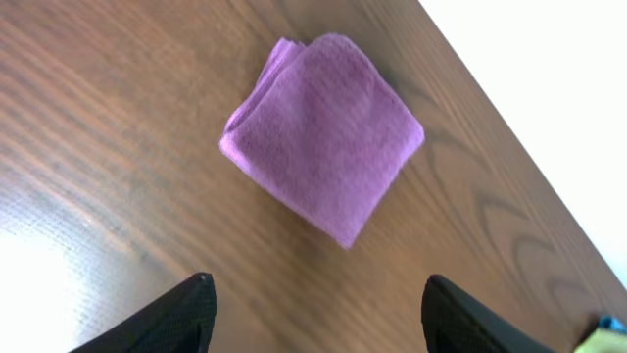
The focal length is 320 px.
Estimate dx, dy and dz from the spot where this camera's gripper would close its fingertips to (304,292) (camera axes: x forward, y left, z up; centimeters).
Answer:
(19.2, 1.0, -7.1)

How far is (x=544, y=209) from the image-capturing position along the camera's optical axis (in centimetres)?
43.6

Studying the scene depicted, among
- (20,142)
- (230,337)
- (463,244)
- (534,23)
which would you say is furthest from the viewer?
(463,244)

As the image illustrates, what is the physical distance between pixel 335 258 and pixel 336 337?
7.8 centimetres

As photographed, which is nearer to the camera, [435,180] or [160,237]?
[160,237]

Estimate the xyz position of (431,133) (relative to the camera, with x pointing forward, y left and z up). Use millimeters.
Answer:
(343, -125, 47)

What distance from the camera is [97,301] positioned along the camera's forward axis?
220mm

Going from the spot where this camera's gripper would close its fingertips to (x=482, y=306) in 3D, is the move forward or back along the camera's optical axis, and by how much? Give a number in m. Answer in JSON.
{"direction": "back", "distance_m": 0.023}

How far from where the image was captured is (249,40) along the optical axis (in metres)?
0.256

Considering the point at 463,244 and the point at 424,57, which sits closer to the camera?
the point at 424,57

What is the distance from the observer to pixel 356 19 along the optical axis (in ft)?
0.977

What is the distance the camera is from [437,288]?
0.084m

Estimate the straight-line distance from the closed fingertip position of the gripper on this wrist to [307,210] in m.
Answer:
0.160

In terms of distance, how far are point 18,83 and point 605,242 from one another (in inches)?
28.40

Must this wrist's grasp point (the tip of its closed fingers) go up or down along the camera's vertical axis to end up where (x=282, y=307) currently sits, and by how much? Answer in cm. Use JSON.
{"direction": "down", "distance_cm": 8.1}

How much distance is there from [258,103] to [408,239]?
209 millimetres

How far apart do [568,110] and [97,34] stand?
1.512 feet

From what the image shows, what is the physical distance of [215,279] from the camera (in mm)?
253

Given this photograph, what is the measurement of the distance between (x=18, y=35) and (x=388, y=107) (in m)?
0.254

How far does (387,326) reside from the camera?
0.329 metres

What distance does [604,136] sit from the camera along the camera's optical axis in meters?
0.365

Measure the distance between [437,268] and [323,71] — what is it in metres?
0.253

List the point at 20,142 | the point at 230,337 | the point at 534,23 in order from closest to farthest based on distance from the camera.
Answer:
the point at 20,142, the point at 230,337, the point at 534,23

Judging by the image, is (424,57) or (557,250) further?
(557,250)

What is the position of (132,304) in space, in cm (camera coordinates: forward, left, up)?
(22.9, 13.3, -9.2)

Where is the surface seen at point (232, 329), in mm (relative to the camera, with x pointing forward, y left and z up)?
(261, 69, -126)

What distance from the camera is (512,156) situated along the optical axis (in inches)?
15.88
